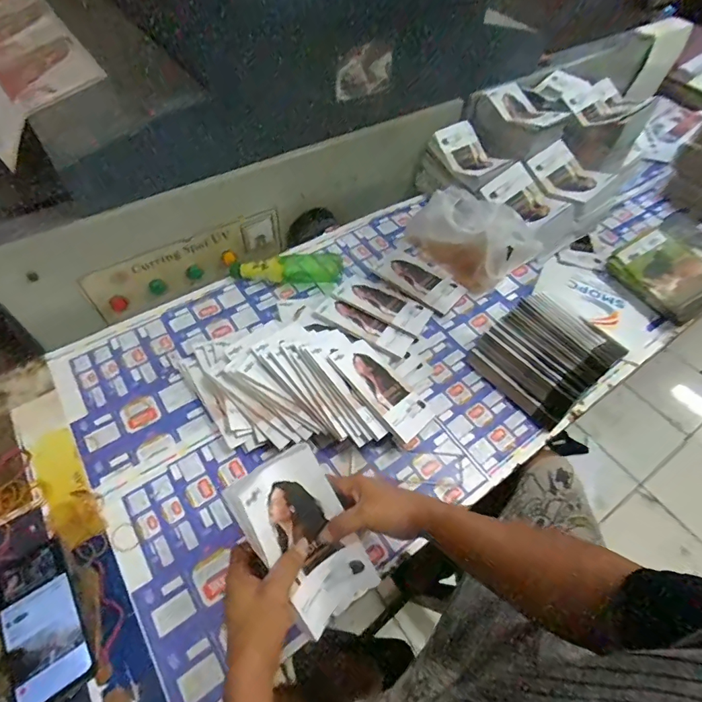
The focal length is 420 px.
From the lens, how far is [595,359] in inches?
27.08

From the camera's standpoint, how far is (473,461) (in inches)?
25.18

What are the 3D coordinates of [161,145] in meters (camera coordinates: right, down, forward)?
(-0.358, -0.389, 0.788)

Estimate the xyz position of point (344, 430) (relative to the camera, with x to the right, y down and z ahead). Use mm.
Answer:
(-9, 117, 614)

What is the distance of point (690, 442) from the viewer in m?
1.441

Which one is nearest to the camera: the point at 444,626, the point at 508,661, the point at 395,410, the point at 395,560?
the point at 508,661

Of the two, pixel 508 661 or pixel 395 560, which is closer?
pixel 508 661

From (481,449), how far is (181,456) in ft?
1.510

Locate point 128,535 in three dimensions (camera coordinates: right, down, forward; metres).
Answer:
(-0.297, 0.246, 0.555)

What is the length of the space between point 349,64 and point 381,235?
353 mm

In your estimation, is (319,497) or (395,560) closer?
(319,497)

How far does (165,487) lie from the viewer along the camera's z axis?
23.54 inches

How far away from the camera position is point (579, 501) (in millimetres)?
592

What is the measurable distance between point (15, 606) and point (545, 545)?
0.580 m

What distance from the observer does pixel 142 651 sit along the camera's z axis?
0.486m

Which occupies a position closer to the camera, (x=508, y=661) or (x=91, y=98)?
(x=508, y=661)

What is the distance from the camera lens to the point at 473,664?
1.479 feet

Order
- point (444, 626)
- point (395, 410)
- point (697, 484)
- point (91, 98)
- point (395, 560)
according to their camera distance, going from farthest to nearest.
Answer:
point (697, 484), point (91, 98), point (395, 410), point (395, 560), point (444, 626)

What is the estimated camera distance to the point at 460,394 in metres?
0.711

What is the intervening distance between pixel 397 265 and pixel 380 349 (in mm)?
224

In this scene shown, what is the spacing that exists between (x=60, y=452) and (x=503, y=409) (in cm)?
69.2

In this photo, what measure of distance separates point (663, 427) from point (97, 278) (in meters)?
1.847

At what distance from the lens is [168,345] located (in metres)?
0.736
